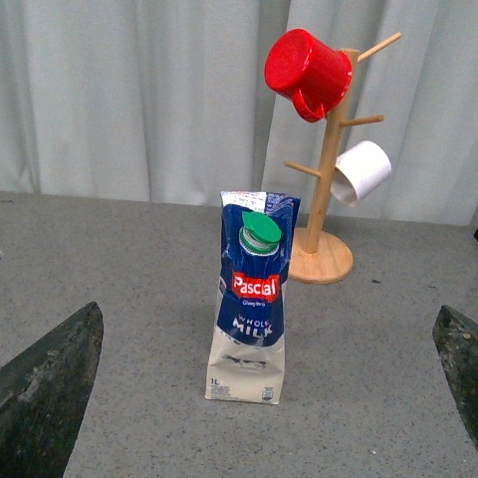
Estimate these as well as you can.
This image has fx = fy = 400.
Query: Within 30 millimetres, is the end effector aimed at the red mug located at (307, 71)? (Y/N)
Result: N
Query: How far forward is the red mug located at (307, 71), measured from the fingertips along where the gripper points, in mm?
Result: 351 millimetres
